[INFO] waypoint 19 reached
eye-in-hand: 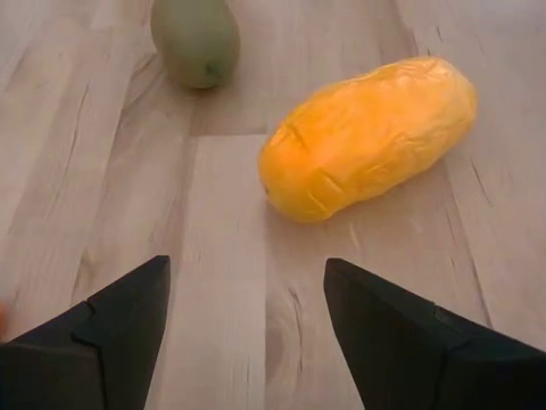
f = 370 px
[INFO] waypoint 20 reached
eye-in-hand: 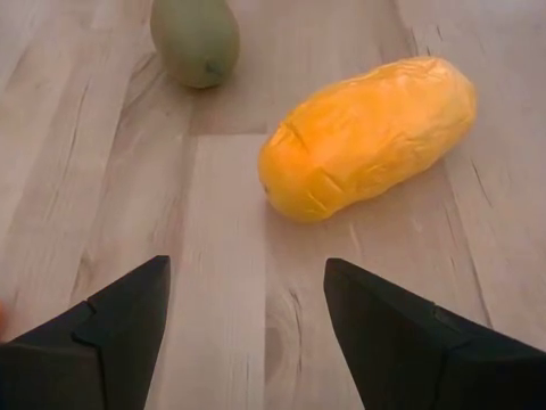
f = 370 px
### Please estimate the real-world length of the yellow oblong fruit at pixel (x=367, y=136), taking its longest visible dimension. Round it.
11 cm

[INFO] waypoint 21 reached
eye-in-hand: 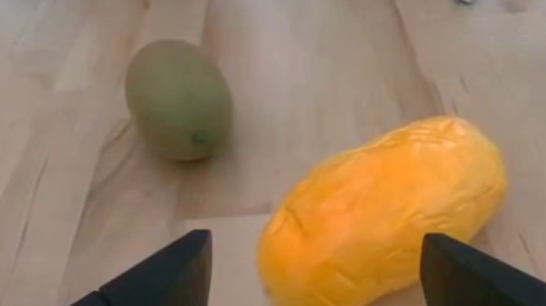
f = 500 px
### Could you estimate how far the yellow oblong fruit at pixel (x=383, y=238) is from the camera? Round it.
16 cm

